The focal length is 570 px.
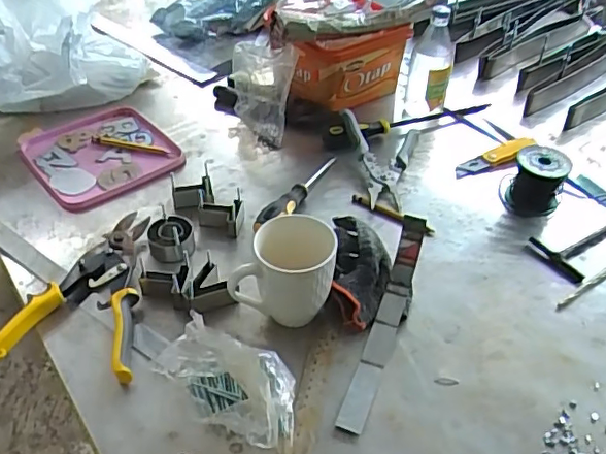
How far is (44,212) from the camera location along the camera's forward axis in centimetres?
75.7

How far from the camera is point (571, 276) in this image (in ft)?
2.284

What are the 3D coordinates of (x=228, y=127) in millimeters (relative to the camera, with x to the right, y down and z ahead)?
(-120, -160, 924)

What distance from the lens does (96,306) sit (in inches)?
26.40

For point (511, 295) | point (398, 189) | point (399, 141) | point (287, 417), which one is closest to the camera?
point (287, 417)

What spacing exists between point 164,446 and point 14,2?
78.4 cm

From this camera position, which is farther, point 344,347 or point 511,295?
point 511,295

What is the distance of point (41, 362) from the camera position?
1.448 metres

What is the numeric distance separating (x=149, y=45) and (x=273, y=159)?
440 millimetres

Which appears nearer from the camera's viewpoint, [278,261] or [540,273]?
[278,261]

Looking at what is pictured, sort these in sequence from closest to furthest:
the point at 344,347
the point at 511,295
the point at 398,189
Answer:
the point at 344,347, the point at 511,295, the point at 398,189

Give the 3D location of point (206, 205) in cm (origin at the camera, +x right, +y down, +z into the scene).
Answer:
(-12.3, -2.7, 73.3)

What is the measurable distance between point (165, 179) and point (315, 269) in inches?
13.64

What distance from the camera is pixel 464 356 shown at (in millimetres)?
606

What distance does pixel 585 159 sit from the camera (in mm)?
877

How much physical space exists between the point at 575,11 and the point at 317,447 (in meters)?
1.094

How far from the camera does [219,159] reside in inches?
33.20

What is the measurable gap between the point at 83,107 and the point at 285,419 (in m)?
0.654

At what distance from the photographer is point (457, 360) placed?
1.973 ft

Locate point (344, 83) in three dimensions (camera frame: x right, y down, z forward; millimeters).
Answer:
(67, -232, 924)

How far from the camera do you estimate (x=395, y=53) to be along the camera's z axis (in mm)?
946

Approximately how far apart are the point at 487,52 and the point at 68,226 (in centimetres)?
82.2

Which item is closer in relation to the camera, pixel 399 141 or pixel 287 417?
pixel 287 417
